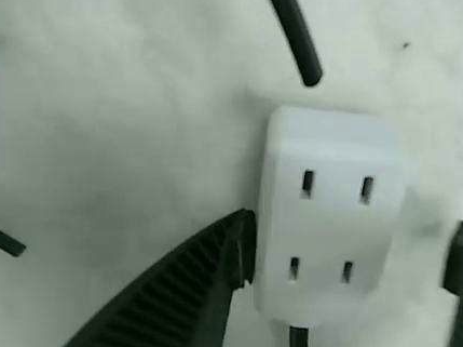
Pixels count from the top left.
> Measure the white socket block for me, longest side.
approx. 2.5 inches
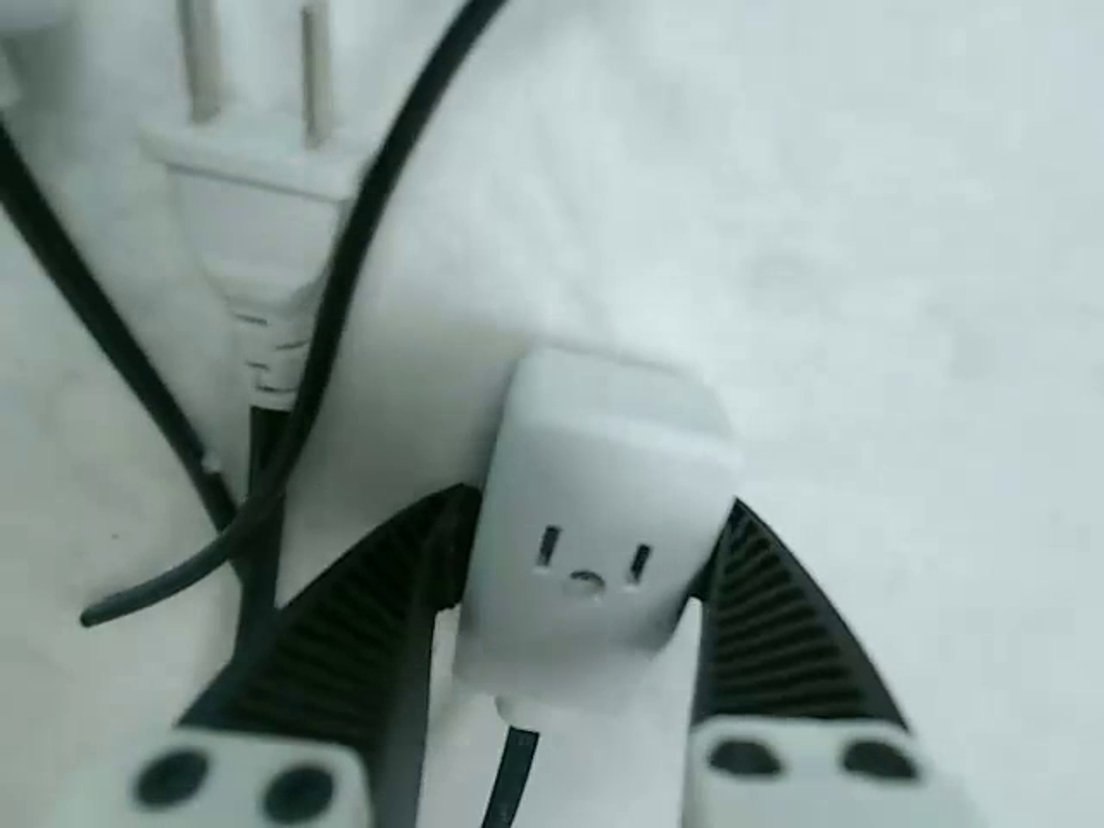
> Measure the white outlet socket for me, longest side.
approx. 2.3 inches
